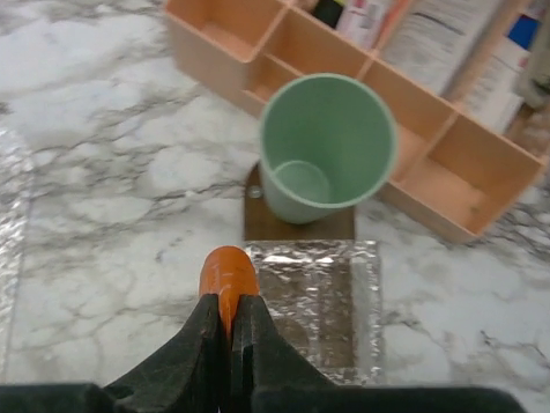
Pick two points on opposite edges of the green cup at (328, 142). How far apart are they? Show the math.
Physical size ≈ 8.9 cm
Endpoints: (328, 74), (328, 213)
Size in the image = 213 - 74 = 139 px
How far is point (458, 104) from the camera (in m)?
0.36
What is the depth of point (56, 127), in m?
0.43
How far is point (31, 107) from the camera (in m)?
0.43
